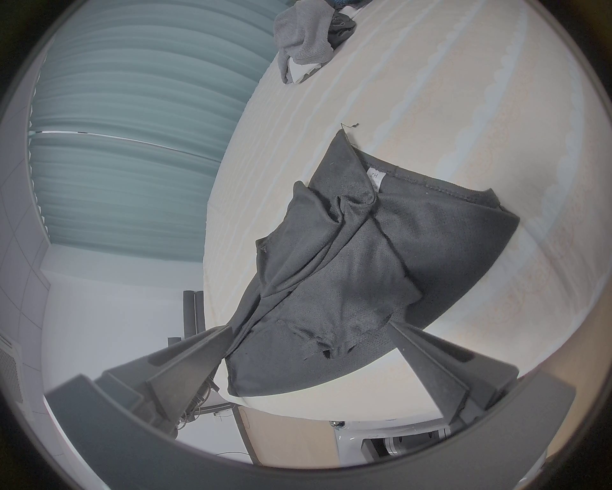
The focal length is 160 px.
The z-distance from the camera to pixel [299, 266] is 0.180 meters.
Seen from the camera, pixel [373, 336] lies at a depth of 0.112 meters.
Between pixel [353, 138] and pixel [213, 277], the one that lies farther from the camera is pixel [213, 277].
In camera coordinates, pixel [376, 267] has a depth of 0.118 meters.
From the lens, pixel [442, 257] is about 0.084 meters away.
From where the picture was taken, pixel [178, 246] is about 1.899 meters away.
